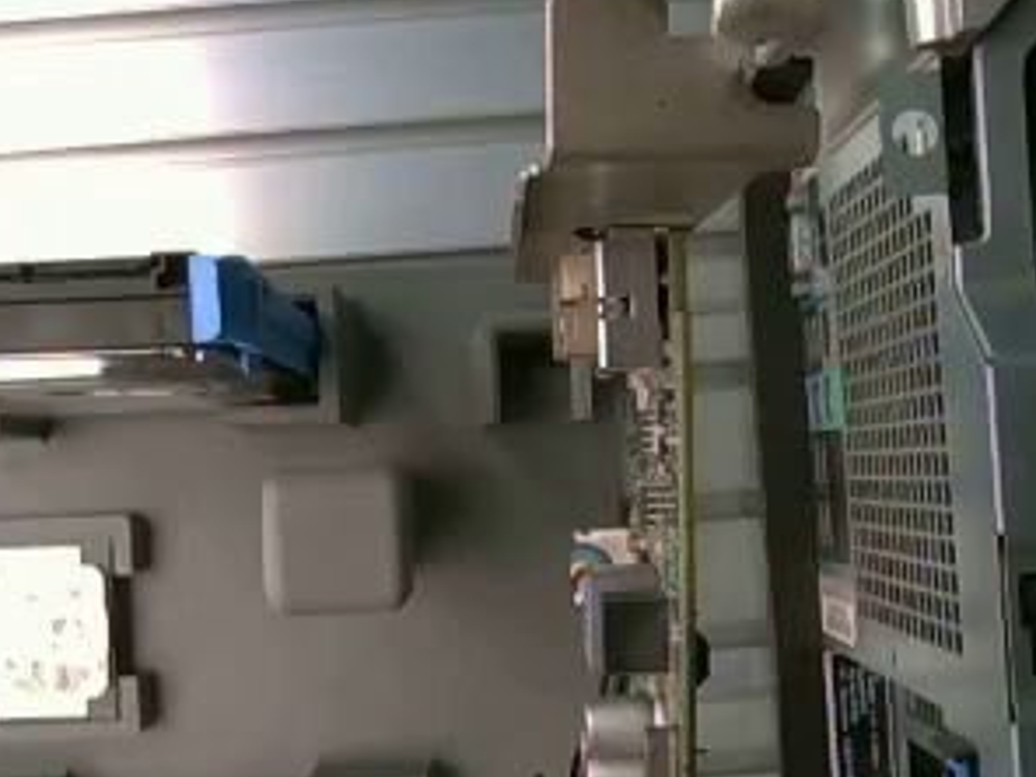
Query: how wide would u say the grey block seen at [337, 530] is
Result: About 29mm.
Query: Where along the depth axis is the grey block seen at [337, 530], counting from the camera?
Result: About 278mm.
